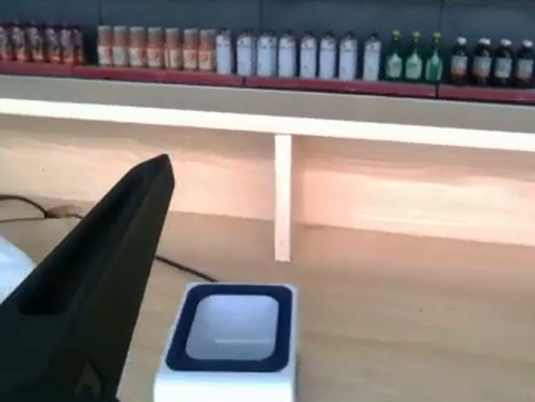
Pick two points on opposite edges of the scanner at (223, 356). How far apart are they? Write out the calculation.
Physical size ≈ 7.6 cm
Edges: (163, 356), (294, 356)
Size in pixels = 294 - 163 = 131 px
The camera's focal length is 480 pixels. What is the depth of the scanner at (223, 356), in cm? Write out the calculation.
Distance from the camera = focal length × physical size / size in pixels = 480 × 7.6 / 131 = 27.8 cm
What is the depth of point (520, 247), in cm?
59.7
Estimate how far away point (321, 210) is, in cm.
66.0
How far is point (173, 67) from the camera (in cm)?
212.1
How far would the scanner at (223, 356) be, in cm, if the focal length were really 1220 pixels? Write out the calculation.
Distance from the camera = focal length × physical size / size in pixels = 1220 × 7.6 / 131 = 70.8 cm
